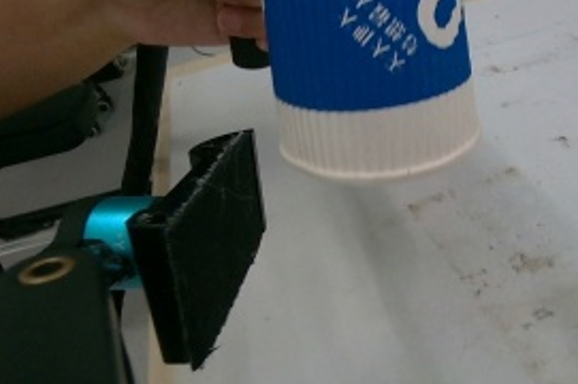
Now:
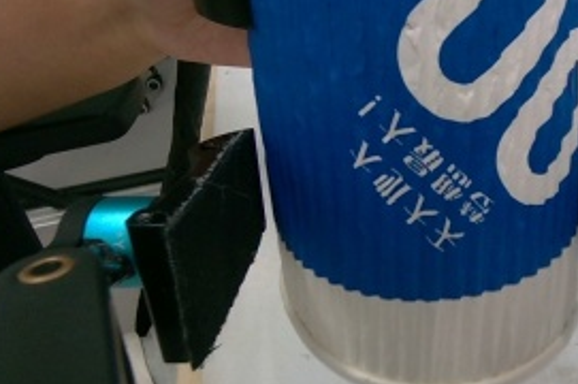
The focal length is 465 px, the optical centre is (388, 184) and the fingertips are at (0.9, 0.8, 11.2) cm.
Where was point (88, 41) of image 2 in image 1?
[58, 35]
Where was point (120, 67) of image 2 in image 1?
[88, 58]
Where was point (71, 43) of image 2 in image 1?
[41, 39]
